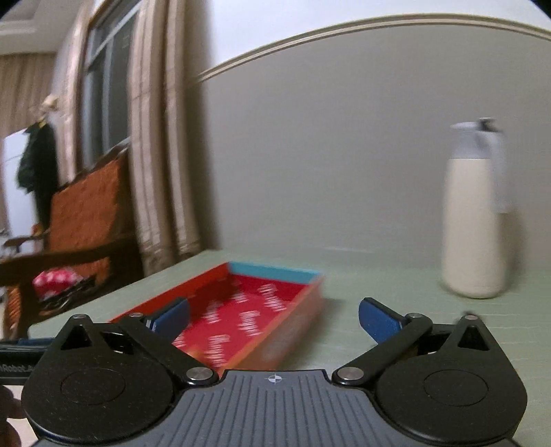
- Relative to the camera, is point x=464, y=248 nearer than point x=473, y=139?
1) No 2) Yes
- 1
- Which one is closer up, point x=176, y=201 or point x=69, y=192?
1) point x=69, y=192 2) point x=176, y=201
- 2
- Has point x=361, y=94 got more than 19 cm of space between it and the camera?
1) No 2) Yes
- 2
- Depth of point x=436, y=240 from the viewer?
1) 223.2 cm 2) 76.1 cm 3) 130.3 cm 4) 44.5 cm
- 4
